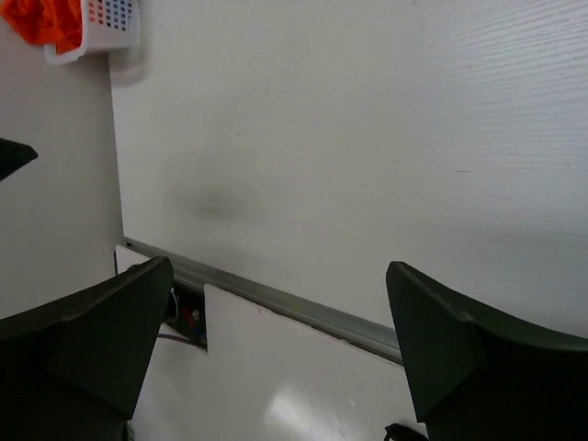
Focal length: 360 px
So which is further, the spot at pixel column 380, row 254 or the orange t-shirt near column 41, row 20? the orange t-shirt near column 41, row 20
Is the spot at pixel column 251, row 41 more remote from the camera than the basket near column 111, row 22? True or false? false
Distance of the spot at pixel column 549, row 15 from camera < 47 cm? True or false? true
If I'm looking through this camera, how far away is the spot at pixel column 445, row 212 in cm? 30.6 cm
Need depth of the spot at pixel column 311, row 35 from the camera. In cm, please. 38.2 cm
